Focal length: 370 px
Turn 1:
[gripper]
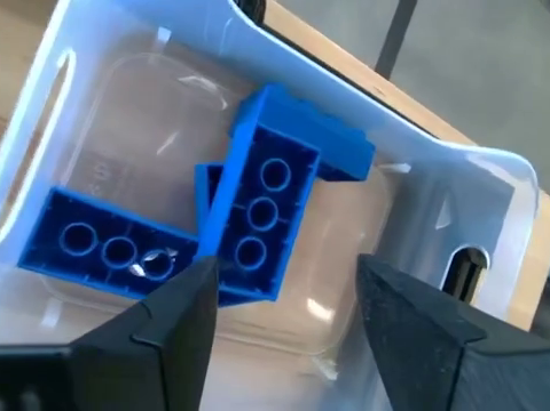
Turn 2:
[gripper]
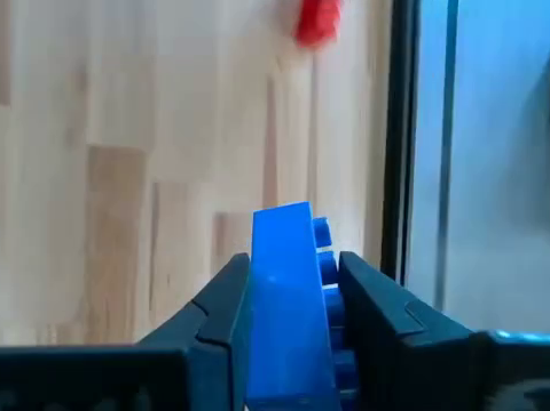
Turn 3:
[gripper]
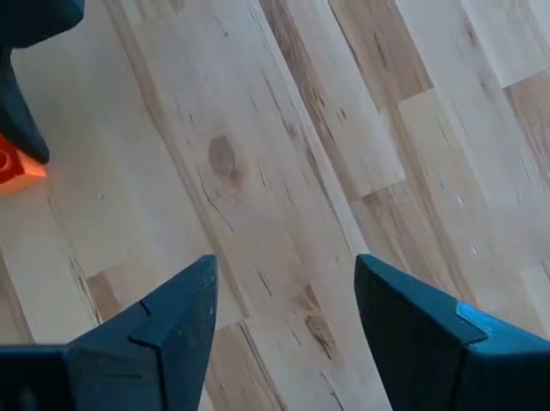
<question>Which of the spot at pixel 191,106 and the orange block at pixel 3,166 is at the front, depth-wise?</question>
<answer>The orange block at pixel 3,166.</answer>
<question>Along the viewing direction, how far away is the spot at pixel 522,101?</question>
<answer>26.9 cm.</answer>
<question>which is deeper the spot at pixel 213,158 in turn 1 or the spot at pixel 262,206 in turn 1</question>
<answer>The spot at pixel 213,158 in turn 1.</answer>
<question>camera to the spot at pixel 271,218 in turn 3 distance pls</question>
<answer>24.7 cm.</answer>
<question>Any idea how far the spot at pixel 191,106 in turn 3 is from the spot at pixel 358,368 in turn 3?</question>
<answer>20.6 cm.</answer>
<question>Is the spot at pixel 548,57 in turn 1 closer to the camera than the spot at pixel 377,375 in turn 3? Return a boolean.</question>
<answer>False</answer>
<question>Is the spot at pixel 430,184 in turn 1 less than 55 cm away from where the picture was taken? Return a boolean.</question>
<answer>True</answer>
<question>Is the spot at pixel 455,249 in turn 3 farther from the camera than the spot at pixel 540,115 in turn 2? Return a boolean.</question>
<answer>False</answer>
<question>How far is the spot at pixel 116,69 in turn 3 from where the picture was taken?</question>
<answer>24.5 cm.</answer>
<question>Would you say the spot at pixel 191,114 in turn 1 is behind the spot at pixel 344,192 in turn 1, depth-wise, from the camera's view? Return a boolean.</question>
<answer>False</answer>
